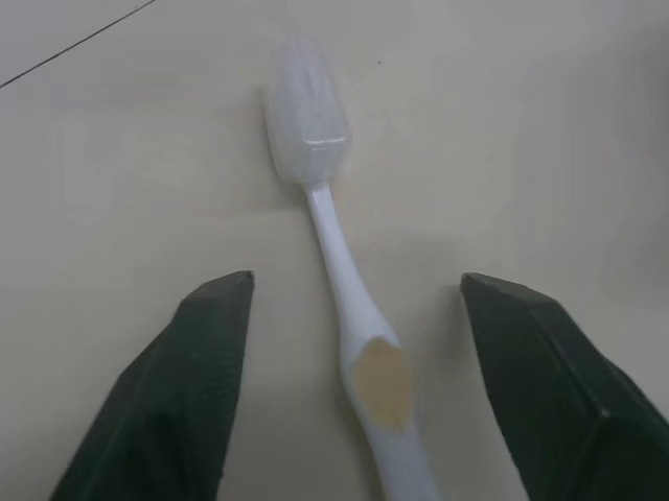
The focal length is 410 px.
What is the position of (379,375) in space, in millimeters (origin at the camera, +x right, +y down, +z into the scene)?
(9, 25, 85)

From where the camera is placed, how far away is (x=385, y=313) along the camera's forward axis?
0.100 metres

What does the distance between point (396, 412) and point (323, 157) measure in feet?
0.198

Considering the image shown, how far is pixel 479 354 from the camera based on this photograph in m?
0.083

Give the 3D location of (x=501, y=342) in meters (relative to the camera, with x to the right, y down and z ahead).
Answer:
(0.032, 0.017, 0.078)

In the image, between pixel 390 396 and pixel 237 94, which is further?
pixel 237 94

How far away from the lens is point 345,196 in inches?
4.43

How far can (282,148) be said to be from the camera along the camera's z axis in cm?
10.4

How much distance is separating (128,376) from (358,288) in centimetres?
5.0

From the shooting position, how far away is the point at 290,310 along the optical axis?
0.099 m

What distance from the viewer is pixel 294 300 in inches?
3.94

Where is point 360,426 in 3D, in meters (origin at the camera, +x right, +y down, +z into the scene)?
(0.005, 0.037, 0.088)

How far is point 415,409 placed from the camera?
90 millimetres

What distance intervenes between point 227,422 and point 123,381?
0.77 inches

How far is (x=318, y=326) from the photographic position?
97mm

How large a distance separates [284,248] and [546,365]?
64mm

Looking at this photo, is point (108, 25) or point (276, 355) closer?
point (276, 355)

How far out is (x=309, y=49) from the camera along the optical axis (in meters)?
0.112

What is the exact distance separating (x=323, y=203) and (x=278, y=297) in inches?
1.03

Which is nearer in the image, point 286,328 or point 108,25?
point 286,328

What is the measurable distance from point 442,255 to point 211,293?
6.0 centimetres
